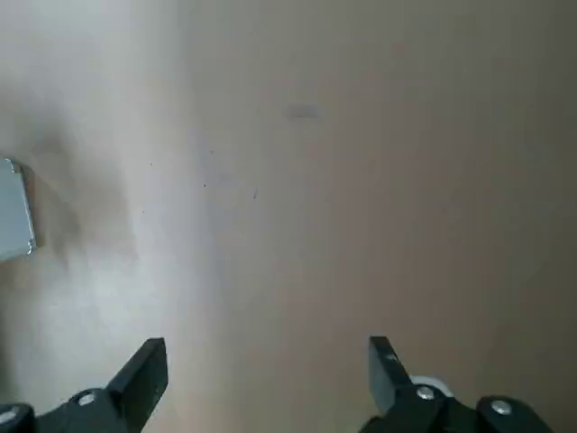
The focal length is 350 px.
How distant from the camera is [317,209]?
57.6 cm

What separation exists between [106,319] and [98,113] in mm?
361

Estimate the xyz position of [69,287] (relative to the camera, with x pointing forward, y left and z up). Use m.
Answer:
(0.619, 0.393, -0.124)

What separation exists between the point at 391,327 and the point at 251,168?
0.363 metres

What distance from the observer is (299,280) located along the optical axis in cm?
59.7

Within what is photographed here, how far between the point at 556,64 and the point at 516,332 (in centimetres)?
43.4

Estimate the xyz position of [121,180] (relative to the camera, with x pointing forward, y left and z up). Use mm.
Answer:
(584, 283, 63)

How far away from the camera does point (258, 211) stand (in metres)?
0.581

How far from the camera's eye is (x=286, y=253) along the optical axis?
1.937 ft

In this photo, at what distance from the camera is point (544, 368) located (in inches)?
23.65

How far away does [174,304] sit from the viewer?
2.016 feet

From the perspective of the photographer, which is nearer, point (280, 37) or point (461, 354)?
point (280, 37)

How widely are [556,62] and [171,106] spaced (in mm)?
597

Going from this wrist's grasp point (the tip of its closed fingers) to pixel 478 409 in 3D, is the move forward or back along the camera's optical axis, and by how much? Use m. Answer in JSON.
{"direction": "back", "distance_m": 0.058}

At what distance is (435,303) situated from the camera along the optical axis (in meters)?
0.592

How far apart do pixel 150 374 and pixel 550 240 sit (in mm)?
650

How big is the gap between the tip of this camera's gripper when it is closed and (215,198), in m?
0.449

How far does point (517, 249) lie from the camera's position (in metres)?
0.571

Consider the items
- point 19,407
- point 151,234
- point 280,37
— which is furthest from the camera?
point 151,234

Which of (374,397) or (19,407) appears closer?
(19,407)

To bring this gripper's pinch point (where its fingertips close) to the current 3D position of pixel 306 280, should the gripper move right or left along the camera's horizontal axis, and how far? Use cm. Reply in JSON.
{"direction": "right", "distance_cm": 3.8}

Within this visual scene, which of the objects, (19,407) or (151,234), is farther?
(151,234)

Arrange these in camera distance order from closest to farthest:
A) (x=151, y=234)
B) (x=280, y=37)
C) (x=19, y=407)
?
(x=19, y=407) < (x=280, y=37) < (x=151, y=234)

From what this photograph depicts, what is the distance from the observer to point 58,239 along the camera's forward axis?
606mm

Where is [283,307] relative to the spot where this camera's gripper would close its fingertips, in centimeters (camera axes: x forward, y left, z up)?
(45.0, 0.2, -10.0)

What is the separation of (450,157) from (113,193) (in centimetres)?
55.8

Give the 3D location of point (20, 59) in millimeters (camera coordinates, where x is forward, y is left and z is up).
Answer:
(560, 435, 257)
